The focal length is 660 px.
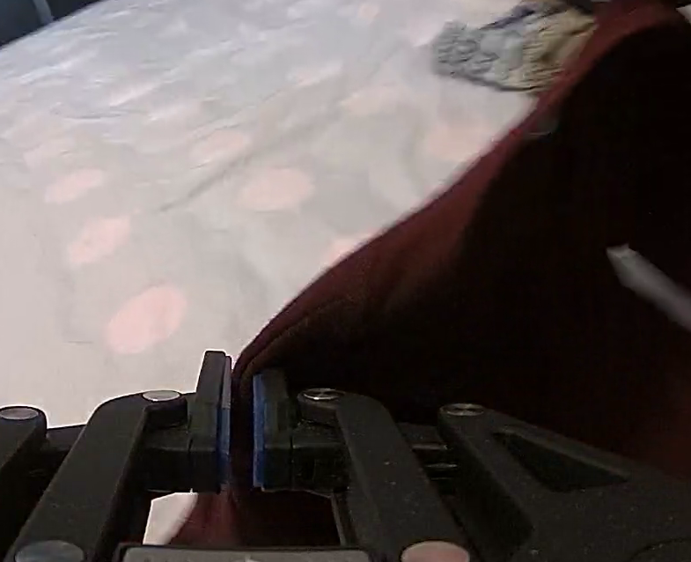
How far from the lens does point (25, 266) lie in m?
0.490

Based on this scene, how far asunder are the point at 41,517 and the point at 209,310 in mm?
361

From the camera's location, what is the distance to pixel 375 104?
566mm

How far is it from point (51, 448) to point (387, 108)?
1.660 feet

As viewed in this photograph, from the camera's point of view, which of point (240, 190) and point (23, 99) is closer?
point (240, 190)

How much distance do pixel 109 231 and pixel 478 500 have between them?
0.469 meters

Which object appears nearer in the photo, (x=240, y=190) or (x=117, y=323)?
(x=117, y=323)

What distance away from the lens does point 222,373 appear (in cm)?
13.0

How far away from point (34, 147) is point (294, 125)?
0.293m

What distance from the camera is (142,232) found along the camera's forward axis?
49.5cm

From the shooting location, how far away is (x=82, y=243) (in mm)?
498

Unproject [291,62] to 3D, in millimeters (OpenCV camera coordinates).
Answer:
(-52, -224, 652)

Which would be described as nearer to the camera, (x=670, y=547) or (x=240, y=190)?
(x=670, y=547)

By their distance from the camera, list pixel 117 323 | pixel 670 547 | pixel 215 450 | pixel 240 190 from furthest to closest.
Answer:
pixel 240 190
pixel 117 323
pixel 215 450
pixel 670 547

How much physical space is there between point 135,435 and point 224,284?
0.353m

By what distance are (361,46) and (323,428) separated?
0.604 metres

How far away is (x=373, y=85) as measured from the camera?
593mm

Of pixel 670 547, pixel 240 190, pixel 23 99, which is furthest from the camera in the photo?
pixel 23 99

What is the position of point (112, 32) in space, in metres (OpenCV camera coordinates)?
(-0.323, -0.348, 0.835)

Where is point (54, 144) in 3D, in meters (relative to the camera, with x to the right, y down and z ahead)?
(-0.303, -0.141, 0.628)

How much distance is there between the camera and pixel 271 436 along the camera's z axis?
0.106 m

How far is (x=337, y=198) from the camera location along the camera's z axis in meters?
0.484

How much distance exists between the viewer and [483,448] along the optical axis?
0.091 metres
